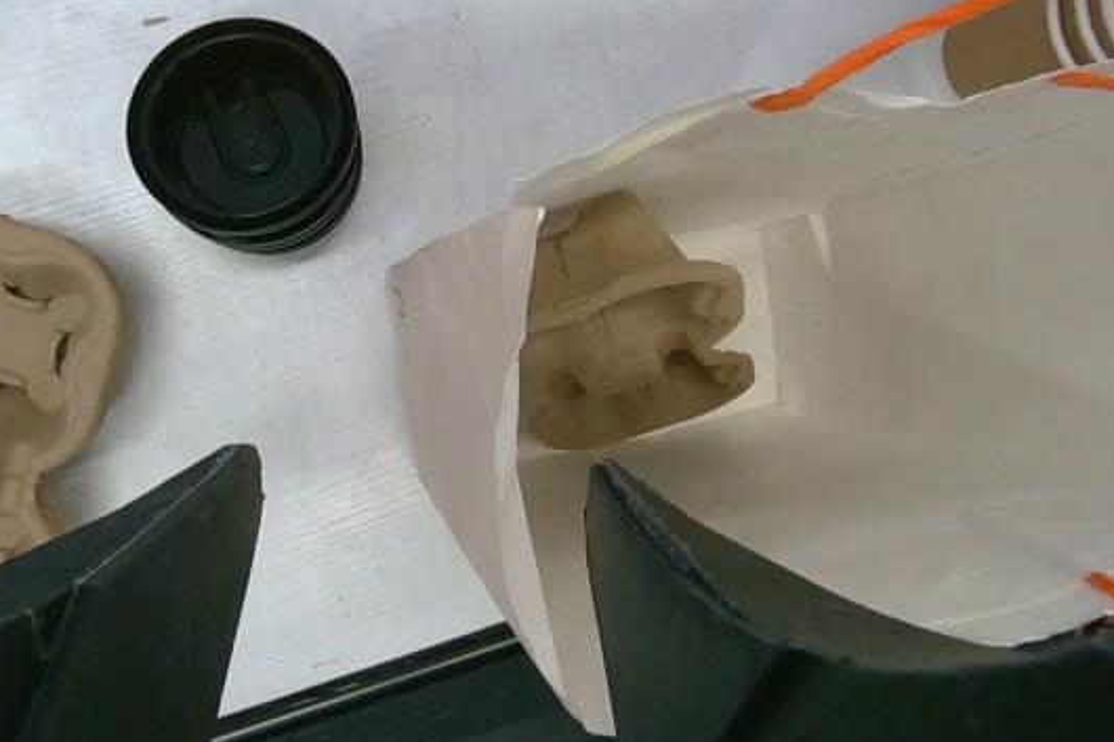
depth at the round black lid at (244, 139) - 13.3 inches
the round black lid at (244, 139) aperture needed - 3.6 inches
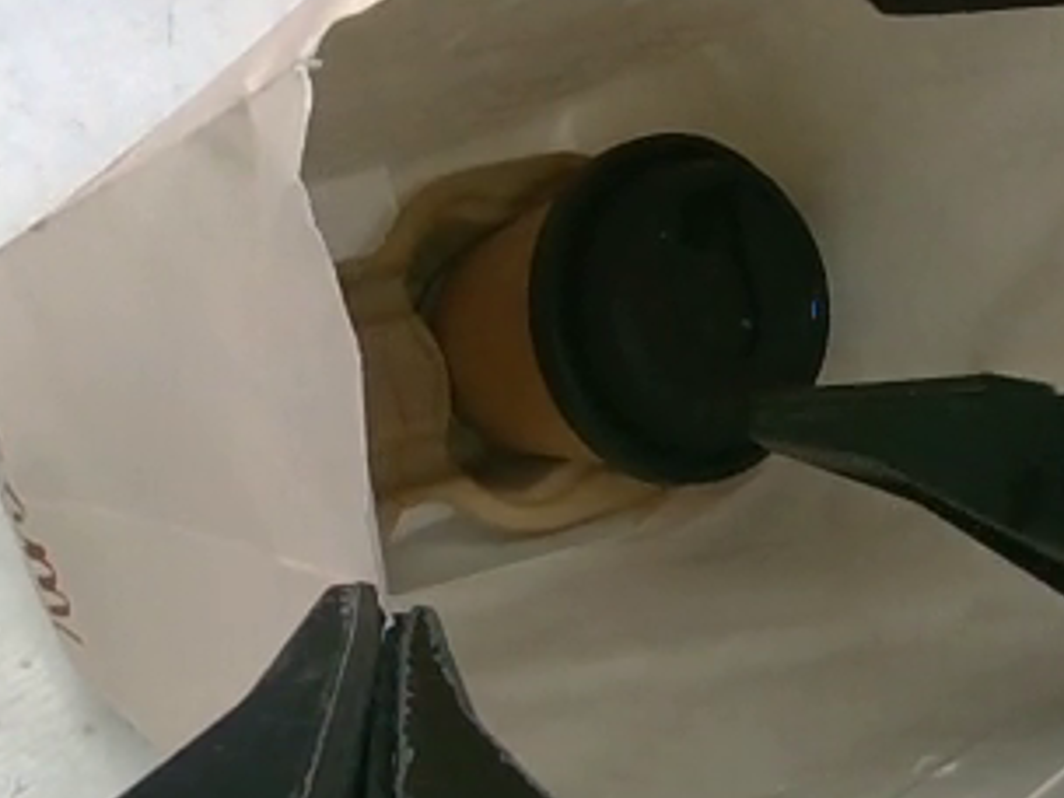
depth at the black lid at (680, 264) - 13.3 inches
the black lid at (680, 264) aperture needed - 3.0 inches
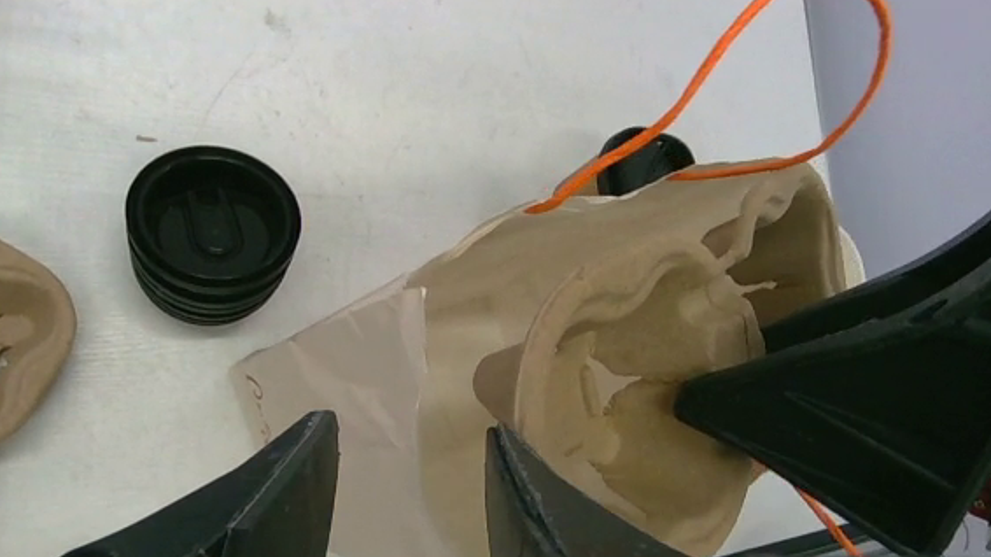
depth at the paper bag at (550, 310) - 6.6 inches
